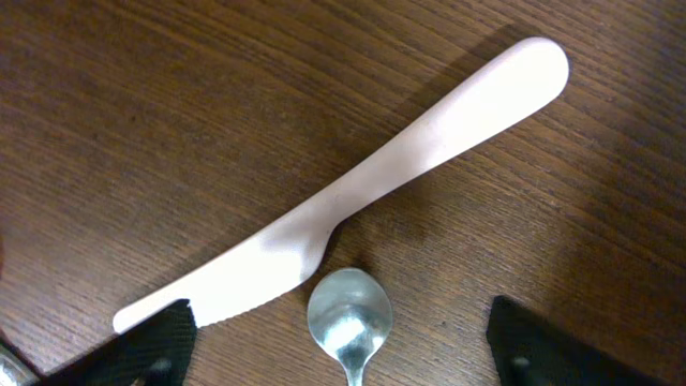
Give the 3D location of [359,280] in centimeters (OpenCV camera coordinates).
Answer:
(0.5, 2.8, 11.4)

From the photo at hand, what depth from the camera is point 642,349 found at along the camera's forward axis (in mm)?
122

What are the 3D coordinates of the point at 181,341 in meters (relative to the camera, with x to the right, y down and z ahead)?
(-0.042, 0.038, 0.088)

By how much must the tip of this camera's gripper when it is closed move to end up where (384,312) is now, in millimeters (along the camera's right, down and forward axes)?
(14, 5, 19)

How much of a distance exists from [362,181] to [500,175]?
48 mm

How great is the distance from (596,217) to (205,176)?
0.455ft

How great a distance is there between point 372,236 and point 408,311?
1.16 inches

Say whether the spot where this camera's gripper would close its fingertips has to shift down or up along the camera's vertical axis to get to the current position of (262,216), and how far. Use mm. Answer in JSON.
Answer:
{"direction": "up", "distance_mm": 26}

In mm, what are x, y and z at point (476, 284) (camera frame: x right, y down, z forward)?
(46, 32, 122)

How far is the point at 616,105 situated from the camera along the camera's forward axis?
0.121m

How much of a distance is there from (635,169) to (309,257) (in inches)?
4.67

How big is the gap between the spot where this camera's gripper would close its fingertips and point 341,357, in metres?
0.023

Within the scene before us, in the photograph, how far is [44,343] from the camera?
12.3 centimetres

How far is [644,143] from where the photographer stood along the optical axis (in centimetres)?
12.1

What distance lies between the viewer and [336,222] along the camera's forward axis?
12.1 centimetres

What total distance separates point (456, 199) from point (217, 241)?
85mm

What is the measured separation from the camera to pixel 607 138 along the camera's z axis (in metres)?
0.121

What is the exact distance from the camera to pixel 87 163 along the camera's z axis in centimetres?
12.2

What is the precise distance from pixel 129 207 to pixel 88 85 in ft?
0.150

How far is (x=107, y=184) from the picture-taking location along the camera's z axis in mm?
122

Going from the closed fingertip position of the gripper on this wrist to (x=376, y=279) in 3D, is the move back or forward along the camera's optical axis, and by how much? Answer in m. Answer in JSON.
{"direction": "forward", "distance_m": 0.027}

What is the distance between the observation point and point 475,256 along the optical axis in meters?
0.122
